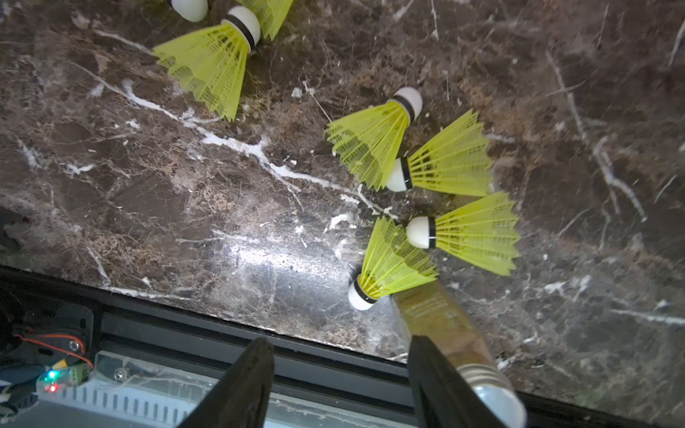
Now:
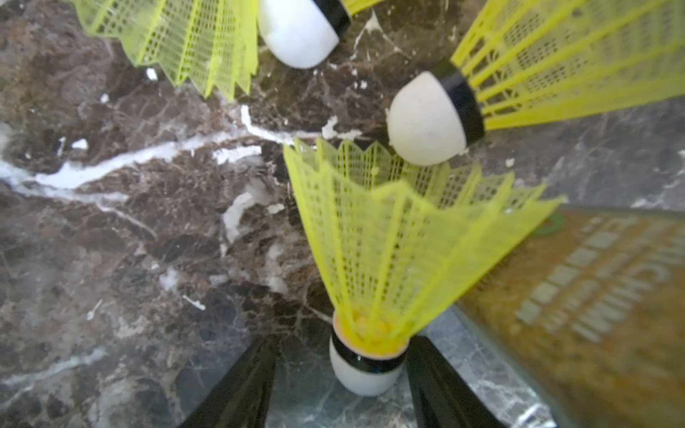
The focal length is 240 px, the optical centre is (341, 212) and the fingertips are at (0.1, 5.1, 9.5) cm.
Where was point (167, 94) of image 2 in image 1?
[336, 163]
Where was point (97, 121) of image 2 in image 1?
[304, 157]
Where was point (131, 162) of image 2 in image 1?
[309, 179]
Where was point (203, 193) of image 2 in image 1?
[329, 205]
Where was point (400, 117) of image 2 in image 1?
[413, 227]
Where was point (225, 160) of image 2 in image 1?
[344, 199]
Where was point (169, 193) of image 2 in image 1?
[317, 198]
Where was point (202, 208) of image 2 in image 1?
[326, 211]
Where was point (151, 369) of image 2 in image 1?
[273, 258]
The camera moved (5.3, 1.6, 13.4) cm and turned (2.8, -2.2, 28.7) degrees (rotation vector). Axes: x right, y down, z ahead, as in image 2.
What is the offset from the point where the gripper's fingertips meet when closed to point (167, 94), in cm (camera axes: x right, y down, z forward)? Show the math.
Same point in image 1: (336, 163)
Lens distortion: small
With the camera's turn undone = (336, 163) rotated by (-2.8, 2.2, -28.7) degrees = (325, 181)
Parallax in x = 325 - 167 = 158 px
Pixels from centre = 325 - 341 = -16 px
Depth = (focal length × move right - pixels from centre × move ahead) / parallax = (240 × 5.3 - (-16) × 13.4) / 158 = (1272 - (-214.4)) / 158 = 1486.4 / 158 = 9.4 cm
Right of the camera ≈ -6.8 cm
Down from the camera ≈ -4.3 cm
From the fingertips = (right, down, depth) - fingertips = (-6.8, -4.3, 9.4) - (0.1, 5.1, 9.5) = (-6.9, -9.4, -0.1) cm
Is that point where the fingertips would close? no
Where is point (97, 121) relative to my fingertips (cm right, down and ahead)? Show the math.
Same point in image 1: (304, 157)
Lens distortion: small
With the camera's turn undone = (304, 157) rotated by (-2.8, 2.2, -28.7) degrees = (295, 191)
Parallax in x = 295 - 97 = 198 px
Pixels from centre = 295 - 341 = -46 px
Depth = (focal length × move right - pixels from centre × move ahead) / parallax = (240 × 5.3 - (-46) × 13.4) / 198 = (1272 - (-616.4)) / 198 = 1888.4 / 198 = 9.5 cm
Right of the camera ≈ -9.6 cm
Down from the camera ≈ -3.4 cm
From the fingertips = (right, down, depth) - fingertips = (-9.6, -3.4, 9.5) - (0.1, 5.1, 9.5) = (-9.7, -8.5, 0.0) cm
Is that point where the fingertips would close? no
